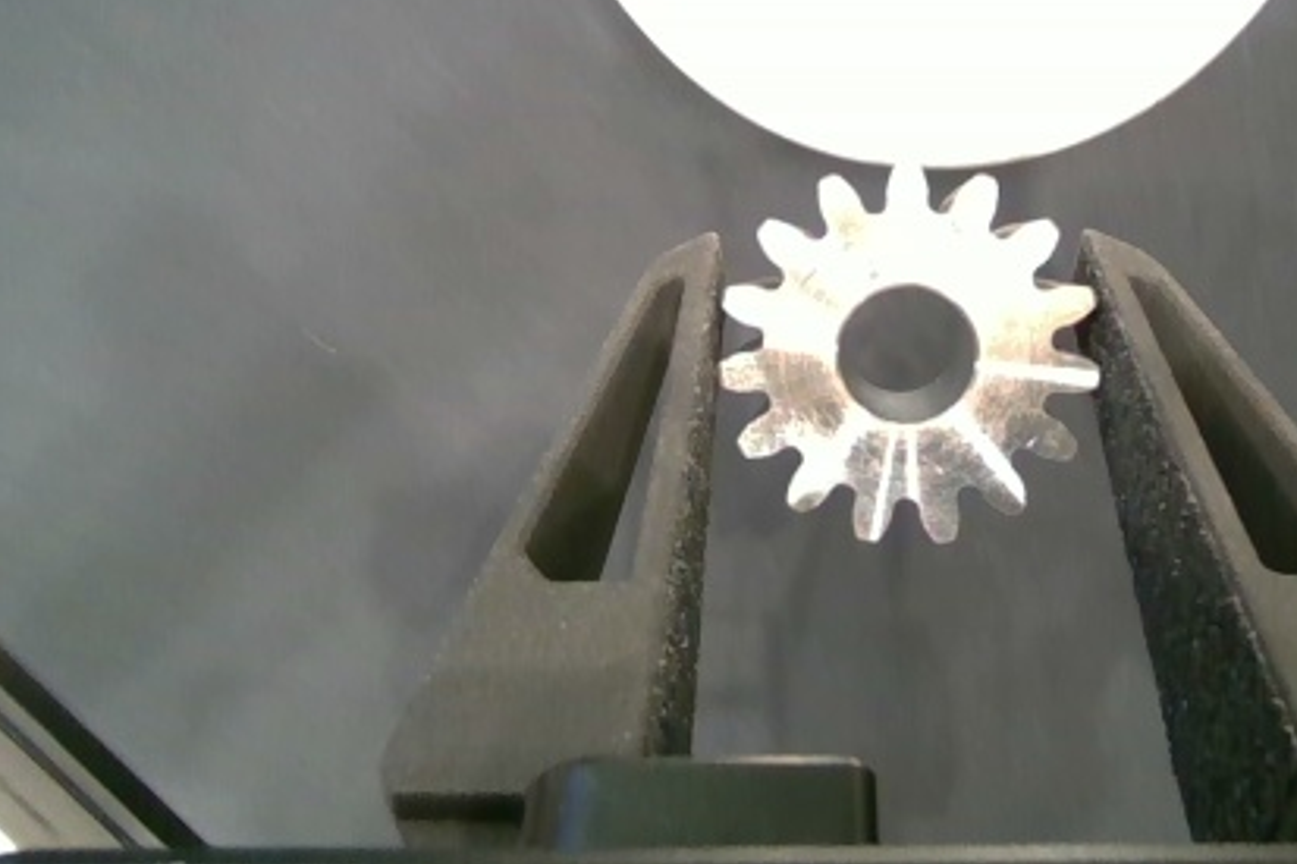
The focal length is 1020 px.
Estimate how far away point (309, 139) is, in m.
0.204
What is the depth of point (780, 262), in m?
0.109
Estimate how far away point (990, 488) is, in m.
0.112
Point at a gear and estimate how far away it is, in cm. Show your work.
Pixel: (924, 441)
Opposite edges: (905, 496), (919, 167)
Size in pixels = sqrt((919 - 905)^2 + (496 - 167)^2) = 329 px
True size ≈ 3.6 cm
Distance = focal length * true size / size in pixels = 1020 * 3.6 / 329 = 11.2 cm
